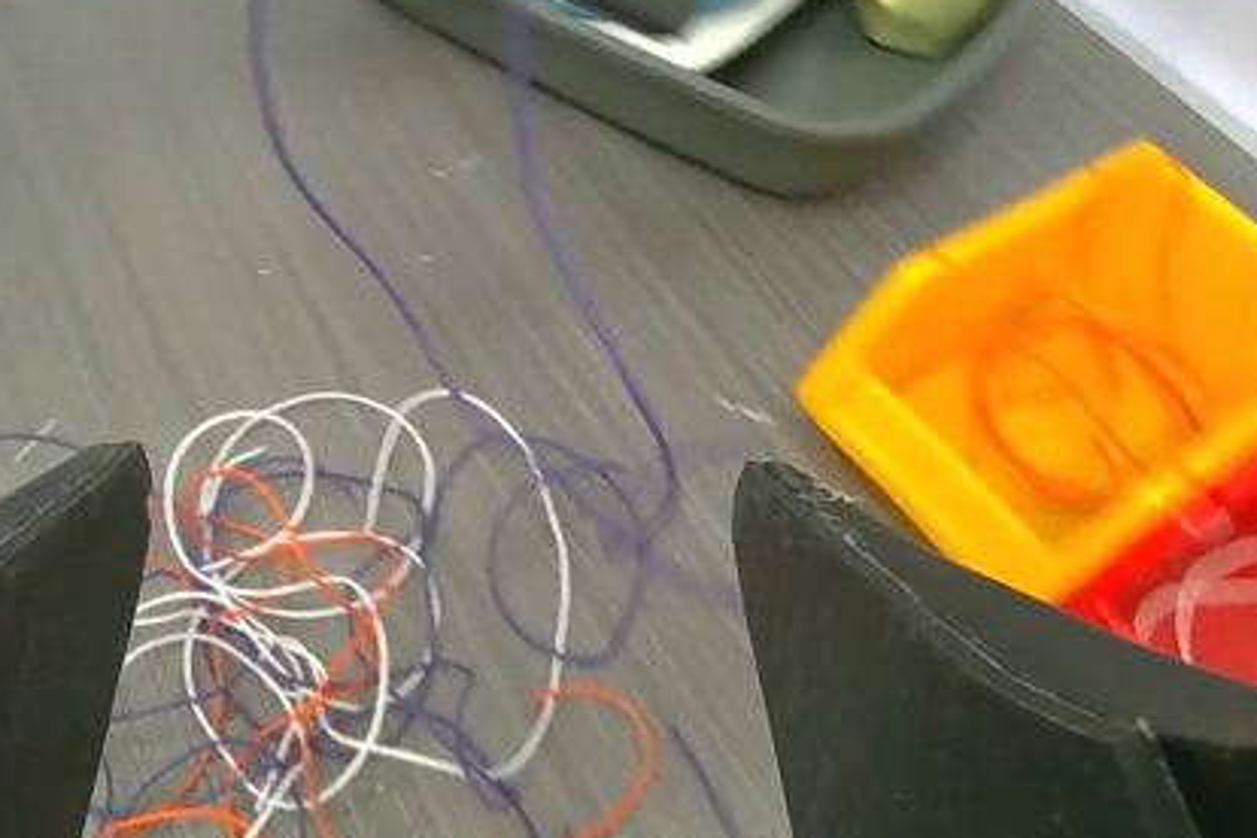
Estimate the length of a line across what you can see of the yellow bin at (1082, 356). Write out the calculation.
True size ~ 12.7 cm
Opposite edges: (991, 216), (1195, 496)
Apparent size = sqrt((1195 - 991)**2 + (496 - 216)**2) = 346 px
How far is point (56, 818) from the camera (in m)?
0.12
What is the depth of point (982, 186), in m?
0.58
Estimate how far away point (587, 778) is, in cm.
40.2
